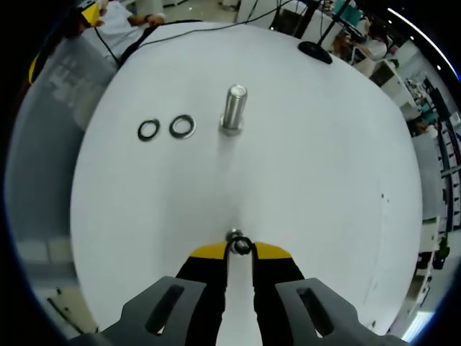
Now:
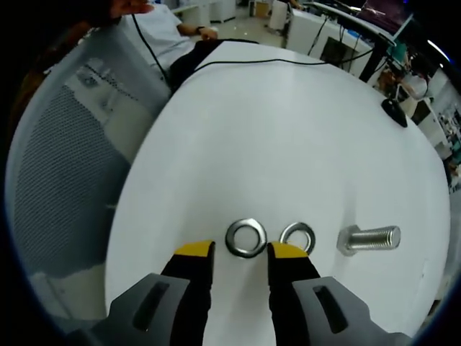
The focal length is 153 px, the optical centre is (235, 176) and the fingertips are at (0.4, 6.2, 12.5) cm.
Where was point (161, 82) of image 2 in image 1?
[114, 67]
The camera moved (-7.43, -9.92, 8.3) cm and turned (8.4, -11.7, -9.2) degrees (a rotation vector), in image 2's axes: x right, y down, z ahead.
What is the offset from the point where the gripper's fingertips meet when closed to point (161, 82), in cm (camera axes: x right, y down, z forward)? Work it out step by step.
In image 1: (114, 67)
Lens distortion: too large to triangulate
Estimated depth ≈ 17.8 cm
Right of the camera ≈ -11.1 cm
Down from the camera ≈ -14.0 cm
Offset = (right, down, depth) − fingertips = (-11.1, -14.0, 17.8) − (0.4, 6.2, 12.5) = (-11.5, -20.2, 5.3) cm
Between the fingers? no
